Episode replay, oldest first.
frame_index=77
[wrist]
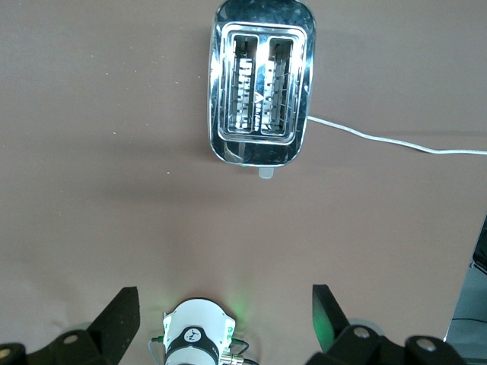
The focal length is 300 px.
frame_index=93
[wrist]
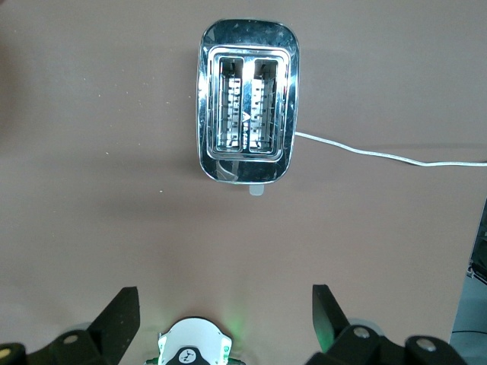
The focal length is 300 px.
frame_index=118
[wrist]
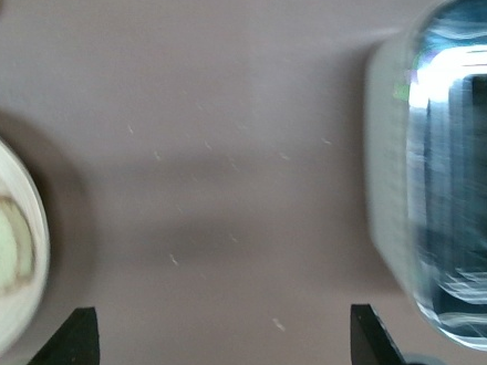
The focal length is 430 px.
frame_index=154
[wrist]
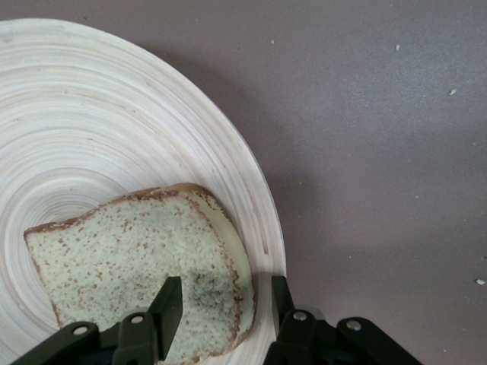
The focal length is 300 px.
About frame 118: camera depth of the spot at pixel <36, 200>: 18.3 inches.
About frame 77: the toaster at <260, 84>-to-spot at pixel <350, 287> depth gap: 12.3 inches.
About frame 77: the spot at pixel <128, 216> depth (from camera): 27.0 inches.
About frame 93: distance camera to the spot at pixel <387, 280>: 28.6 inches.
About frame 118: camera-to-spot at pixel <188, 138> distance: 18.6 inches.
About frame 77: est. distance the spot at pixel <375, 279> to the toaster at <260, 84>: 23.0 inches.
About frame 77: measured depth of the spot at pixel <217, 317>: 29.1 inches.
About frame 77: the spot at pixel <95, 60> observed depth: 23.1 inches.
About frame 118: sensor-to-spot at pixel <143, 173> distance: 19.0 inches.
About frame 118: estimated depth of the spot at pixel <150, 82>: 18.3 inches.
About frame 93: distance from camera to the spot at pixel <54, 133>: 24.6 inches.
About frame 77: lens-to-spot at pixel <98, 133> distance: 24.8 inches.
